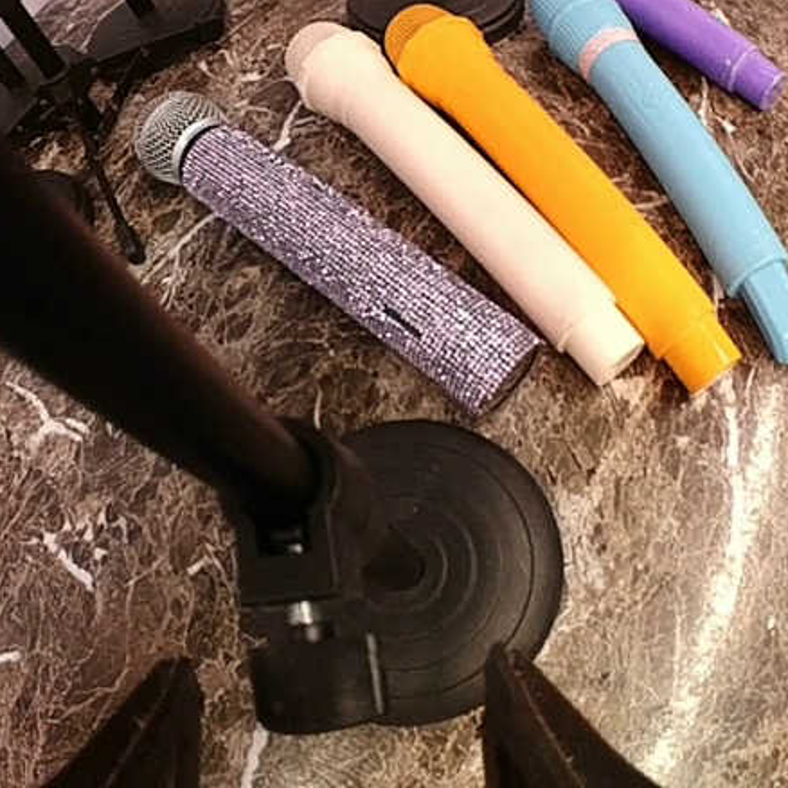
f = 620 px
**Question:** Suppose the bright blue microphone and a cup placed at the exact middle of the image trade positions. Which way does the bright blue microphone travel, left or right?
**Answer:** left

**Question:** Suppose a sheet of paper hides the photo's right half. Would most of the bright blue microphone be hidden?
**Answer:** yes

